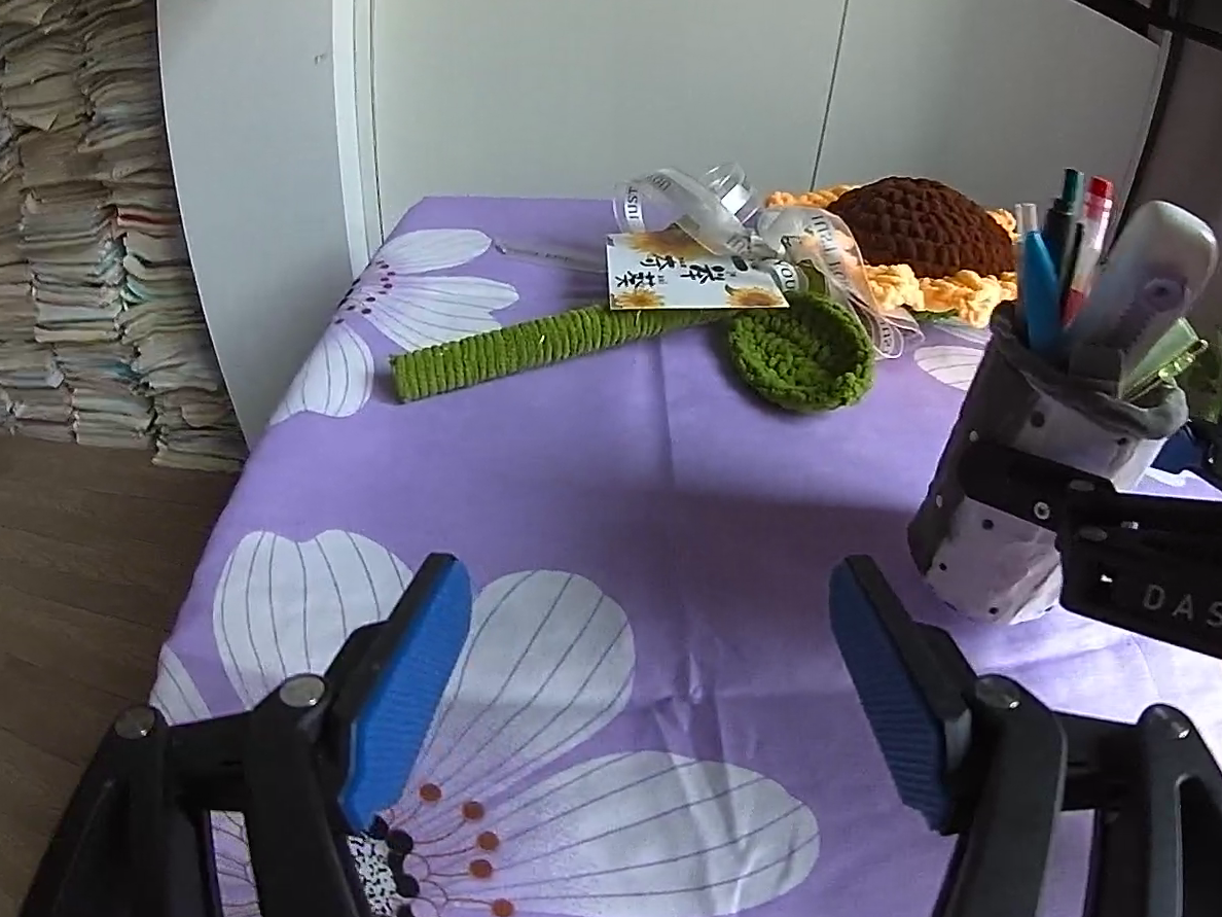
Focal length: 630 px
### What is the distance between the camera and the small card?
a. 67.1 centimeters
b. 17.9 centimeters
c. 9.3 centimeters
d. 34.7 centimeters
d. 34.7 centimeters

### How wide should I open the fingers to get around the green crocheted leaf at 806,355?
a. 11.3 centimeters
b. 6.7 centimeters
b. 6.7 centimeters

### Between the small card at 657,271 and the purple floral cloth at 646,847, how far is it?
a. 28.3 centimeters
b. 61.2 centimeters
a. 28.3 centimeters

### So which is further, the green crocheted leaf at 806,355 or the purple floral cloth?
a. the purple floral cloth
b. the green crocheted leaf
b. the green crocheted leaf

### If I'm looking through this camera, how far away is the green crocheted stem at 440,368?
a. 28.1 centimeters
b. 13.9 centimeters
a. 28.1 centimeters

